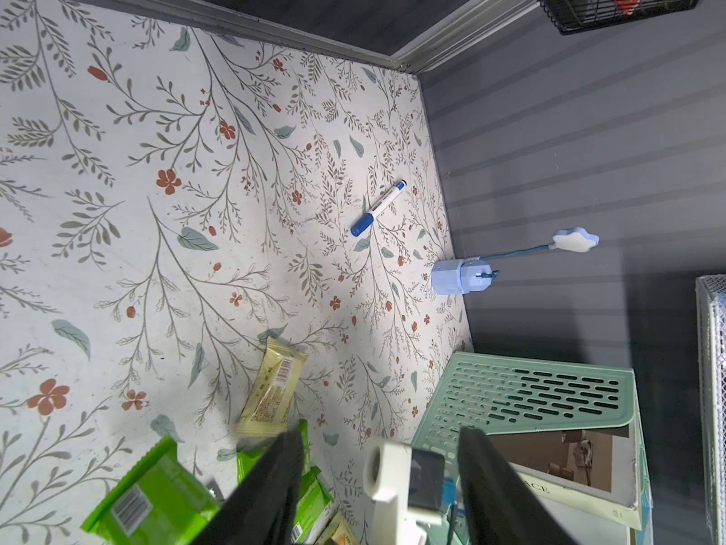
Compare the depth of the spot at (x=490, y=134) and the spot at (x=305, y=422). Which is farther?
spot at (x=490, y=134)

Give me the depth of the spot at (x=281, y=297). (in inches)
13.1

Give me the range from the camera to the spot at (x=484, y=80). (in inches)
21.0

Need to know the nearer one: the spot at (x=254, y=49) or the spot at (x=92, y=457).
spot at (x=92, y=457)

Tell me the distance from the viewpoint to the spot at (x=541, y=317). (in inches)
23.0

How far apart, point to point, are the spot at (x=484, y=80) and the spot at (x=281, y=297)? (in inches)
19.8

Could you work out the distance between the spot at (x=92, y=457) and the spot at (x=254, y=49)? (in inches)
14.3

